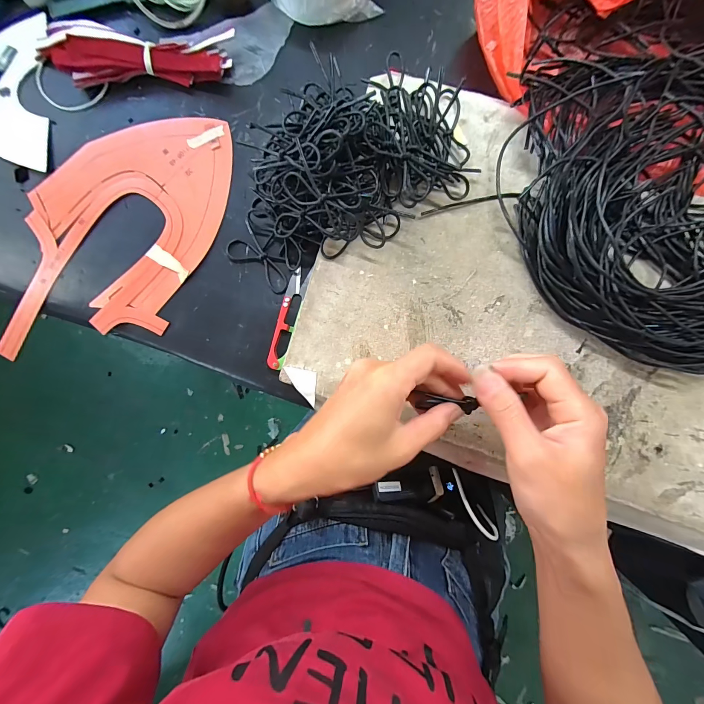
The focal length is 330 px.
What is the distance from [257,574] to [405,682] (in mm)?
210

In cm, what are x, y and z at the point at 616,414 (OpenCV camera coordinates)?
(21.7, 5.2, 26.9)

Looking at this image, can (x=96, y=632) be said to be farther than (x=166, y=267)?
No

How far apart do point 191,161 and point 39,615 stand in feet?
1.232

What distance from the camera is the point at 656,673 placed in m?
0.924

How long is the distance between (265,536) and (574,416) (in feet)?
1.129

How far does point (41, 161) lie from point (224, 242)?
212 mm

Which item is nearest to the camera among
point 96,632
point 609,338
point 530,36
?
point 96,632

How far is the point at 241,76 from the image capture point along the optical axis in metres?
0.330

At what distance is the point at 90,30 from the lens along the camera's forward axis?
307mm

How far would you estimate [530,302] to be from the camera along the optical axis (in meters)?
0.279

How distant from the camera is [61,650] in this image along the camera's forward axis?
0.603 feet

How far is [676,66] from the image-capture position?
27.3 centimetres

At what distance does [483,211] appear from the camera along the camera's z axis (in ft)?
0.932

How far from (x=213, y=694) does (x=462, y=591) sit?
273 millimetres

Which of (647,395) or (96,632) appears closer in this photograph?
(96,632)

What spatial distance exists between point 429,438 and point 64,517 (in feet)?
4.575

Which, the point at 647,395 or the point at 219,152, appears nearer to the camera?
the point at 647,395

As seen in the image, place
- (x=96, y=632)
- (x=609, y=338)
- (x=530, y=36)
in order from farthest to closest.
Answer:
(x=530, y=36) > (x=609, y=338) > (x=96, y=632)

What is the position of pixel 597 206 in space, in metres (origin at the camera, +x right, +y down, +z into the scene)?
(0.187, -0.110, 0.248)

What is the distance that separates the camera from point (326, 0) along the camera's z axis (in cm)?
30.3

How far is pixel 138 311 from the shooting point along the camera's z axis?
1.048ft

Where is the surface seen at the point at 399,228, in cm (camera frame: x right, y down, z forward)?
(4.1, -10.8, 28.6)
